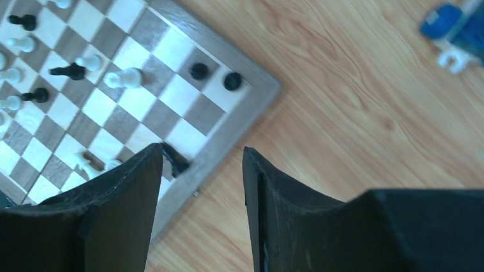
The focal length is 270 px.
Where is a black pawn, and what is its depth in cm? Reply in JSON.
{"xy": [26, 21], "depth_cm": 26.6}
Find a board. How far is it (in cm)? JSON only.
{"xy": [124, 24], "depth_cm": 25.5}
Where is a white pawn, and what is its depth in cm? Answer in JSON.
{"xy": [25, 43], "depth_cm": 27.3}
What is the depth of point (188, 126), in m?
0.262
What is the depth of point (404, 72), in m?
0.244
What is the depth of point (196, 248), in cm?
31.1
